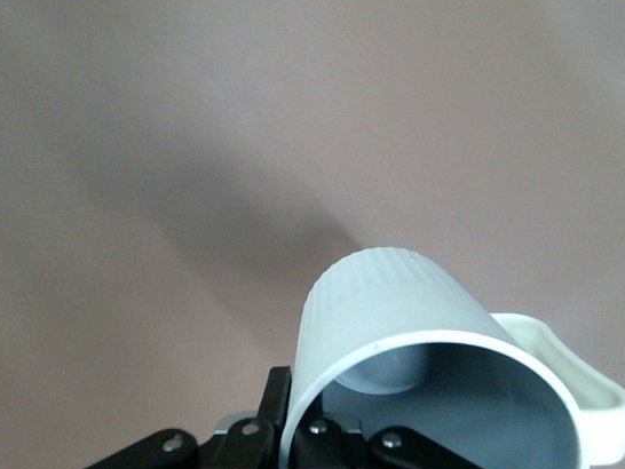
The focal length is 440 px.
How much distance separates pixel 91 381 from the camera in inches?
12.88

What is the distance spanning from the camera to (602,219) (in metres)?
0.318

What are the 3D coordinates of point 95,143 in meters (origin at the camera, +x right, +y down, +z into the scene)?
(-0.163, -0.069, 0.336)

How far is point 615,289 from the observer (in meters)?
0.315

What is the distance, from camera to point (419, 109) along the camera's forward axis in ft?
1.076

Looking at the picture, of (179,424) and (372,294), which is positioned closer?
(372,294)

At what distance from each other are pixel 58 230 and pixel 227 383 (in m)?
0.169

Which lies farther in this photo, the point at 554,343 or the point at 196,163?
the point at 196,163

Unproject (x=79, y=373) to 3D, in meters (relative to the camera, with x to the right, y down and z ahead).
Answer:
(-0.170, 0.102, 0.328)

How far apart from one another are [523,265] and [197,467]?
0.919ft

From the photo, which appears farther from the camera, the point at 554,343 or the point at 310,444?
the point at 554,343

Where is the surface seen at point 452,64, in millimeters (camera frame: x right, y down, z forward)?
(106, -128, 328)

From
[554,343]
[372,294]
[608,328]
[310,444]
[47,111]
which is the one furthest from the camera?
[47,111]

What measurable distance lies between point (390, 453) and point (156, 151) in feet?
0.949

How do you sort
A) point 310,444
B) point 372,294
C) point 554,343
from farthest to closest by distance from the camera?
point 554,343, point 372,294, point 310,444

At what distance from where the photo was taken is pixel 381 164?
32.7 cm

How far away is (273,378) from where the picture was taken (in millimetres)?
151

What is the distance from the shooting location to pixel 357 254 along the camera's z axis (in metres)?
0.197

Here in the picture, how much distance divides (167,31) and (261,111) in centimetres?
9.7

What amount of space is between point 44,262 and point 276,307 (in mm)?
177

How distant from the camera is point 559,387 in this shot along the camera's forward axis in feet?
0.409

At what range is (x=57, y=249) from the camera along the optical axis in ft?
1.092

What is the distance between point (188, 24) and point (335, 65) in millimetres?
118
